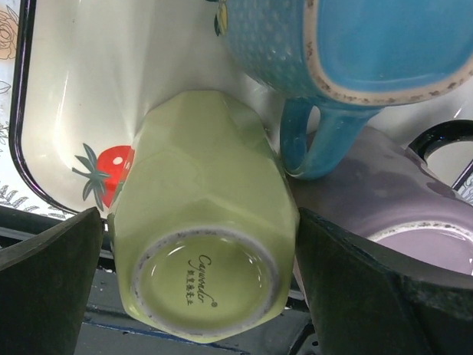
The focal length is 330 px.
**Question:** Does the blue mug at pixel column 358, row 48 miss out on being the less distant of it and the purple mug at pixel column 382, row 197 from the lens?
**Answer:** no

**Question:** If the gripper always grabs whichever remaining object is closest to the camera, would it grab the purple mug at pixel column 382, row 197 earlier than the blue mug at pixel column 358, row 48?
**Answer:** no

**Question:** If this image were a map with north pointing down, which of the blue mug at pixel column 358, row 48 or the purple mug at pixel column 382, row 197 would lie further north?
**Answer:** the purple mug

